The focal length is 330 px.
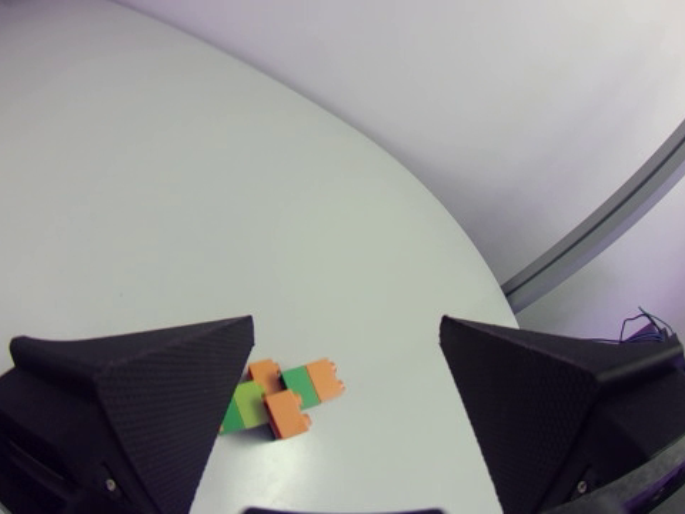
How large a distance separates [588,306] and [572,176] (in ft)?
1.465

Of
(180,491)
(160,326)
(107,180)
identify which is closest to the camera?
(180,491)

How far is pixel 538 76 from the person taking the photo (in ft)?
1.609

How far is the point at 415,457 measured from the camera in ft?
0.925

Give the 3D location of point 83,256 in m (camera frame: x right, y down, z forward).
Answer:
(-0.232, 0.003, 0.222)

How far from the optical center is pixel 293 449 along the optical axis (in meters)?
0.234

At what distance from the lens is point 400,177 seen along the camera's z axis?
0.623 metres

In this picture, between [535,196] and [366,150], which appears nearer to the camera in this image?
[366,150]

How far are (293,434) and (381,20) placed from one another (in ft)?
2.165

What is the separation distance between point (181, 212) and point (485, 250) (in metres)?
0.740

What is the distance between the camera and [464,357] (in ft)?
0.312

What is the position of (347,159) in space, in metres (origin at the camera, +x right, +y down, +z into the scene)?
(0.008, -0.172, 0.556)

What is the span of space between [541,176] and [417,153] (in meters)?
0.301

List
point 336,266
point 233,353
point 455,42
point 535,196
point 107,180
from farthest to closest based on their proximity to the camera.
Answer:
point 535,196 → point 455,42 → point 336,266 → point 107,180 → point 233,353

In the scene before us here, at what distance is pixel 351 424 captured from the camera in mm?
275

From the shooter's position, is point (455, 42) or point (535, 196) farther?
point (535, 196)

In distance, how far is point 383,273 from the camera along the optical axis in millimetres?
425

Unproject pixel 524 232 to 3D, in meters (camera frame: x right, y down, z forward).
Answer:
(0.465, -0.060, 0.738)

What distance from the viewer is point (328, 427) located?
262 millimetres

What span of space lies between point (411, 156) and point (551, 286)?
0.407 m

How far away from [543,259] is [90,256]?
69.0 cm

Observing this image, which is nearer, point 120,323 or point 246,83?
point 120,323

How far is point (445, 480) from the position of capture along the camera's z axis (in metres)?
0.277
